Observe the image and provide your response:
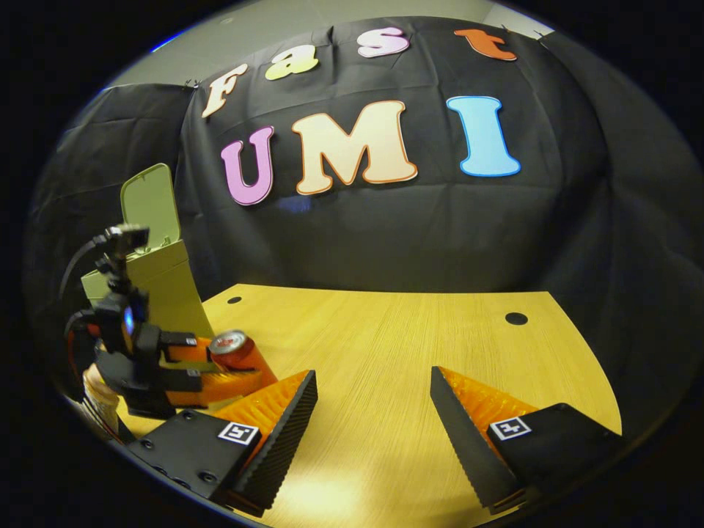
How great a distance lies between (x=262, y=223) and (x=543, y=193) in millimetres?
847

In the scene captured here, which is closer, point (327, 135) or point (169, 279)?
point (169, 279)

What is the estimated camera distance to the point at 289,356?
1.436 ft

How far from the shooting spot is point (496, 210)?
0.517 meters

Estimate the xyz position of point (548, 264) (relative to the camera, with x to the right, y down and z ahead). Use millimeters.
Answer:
(543, -16, 509)

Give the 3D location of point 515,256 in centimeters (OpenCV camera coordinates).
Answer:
(43.2, -3.5, 53.7)

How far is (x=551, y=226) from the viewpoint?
0.477m

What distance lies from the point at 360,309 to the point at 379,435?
1.263 feet

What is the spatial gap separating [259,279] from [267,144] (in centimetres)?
55.0

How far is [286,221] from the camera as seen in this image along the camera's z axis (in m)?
0.733

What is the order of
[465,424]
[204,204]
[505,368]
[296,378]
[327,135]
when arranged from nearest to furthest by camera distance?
[465,424]
[296,378]
[505,368]
[327,135]
[204,204]

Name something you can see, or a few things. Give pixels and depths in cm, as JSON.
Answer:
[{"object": "wooden table", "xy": [388, 330], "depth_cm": 49.0}, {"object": "green bin", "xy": [164, 298], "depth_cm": 31.2}]

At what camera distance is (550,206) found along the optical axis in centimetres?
45.9

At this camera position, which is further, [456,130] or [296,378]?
[456,130]

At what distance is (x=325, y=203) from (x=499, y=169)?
0.480 meters

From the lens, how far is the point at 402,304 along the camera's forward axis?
0.596 meters

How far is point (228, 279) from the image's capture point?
36.27 inches

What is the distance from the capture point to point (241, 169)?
72.9 cm
